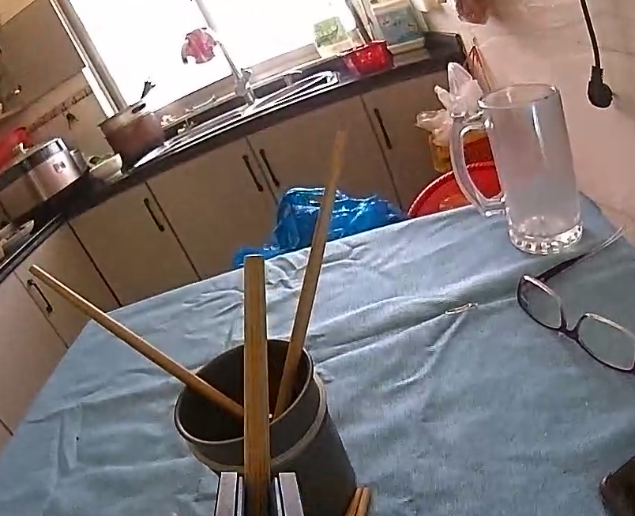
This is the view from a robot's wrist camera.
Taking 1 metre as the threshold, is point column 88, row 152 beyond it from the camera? yes
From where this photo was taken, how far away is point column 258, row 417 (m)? 0.11 metres
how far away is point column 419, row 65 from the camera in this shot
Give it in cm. 133 centimetres
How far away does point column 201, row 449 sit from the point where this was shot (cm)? 23 centimetres
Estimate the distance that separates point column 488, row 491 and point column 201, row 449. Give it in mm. 168 millimetres
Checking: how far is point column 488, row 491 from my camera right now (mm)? 248 millimetres
